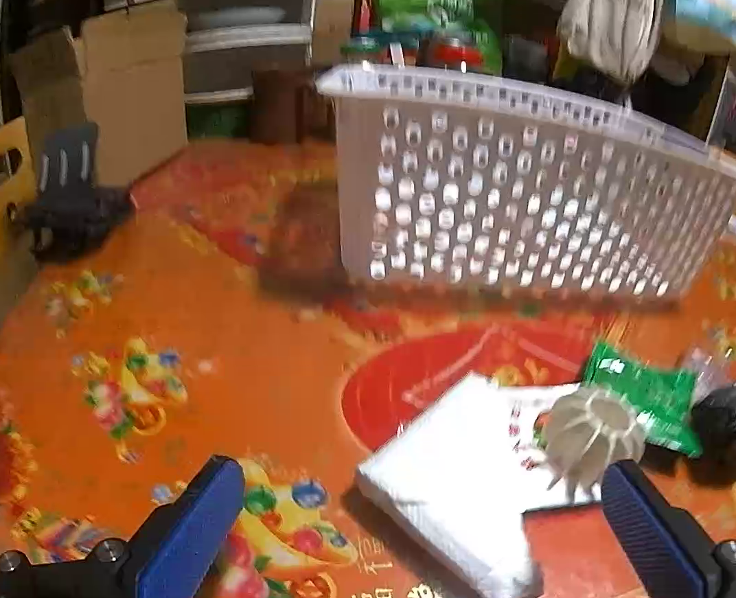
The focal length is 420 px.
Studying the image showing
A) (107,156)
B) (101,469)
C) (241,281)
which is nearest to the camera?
(101,469)

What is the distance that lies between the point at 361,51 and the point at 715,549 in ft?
1.92

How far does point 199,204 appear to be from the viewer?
380 mm

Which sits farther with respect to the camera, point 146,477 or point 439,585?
point 146,477

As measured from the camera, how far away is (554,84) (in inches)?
43.81

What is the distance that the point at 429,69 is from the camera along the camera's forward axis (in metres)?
0.65

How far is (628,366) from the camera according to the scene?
199 millimetres

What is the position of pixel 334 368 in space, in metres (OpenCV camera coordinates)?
(-0.017, 0.035, 0.211)

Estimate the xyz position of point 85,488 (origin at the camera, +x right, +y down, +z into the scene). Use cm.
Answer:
(-12.9, 7.8, 14.2)

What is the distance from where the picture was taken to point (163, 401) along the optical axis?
18.7cm

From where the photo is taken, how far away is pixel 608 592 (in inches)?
4.39

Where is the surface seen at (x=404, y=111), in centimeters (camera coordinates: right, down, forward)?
(1.5, -9.0, 18.7)

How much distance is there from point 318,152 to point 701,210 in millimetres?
441

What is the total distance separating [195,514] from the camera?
8.2 cm

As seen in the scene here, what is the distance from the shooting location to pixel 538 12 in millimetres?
1172

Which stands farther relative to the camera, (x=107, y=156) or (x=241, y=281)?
(x=107, y=156)

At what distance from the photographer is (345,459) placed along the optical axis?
168mm

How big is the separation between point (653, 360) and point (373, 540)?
0.674ft

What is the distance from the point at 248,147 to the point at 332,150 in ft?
0.41

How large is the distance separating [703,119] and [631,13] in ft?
4.85

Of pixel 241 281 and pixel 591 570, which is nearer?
pixel 591 570

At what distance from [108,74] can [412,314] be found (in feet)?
1.32

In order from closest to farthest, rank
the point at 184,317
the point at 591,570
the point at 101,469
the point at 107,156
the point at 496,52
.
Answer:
the point at 591,570 → the point at 101,469 → the point at 184,317 → the point at 107,156 → the point at 496,52
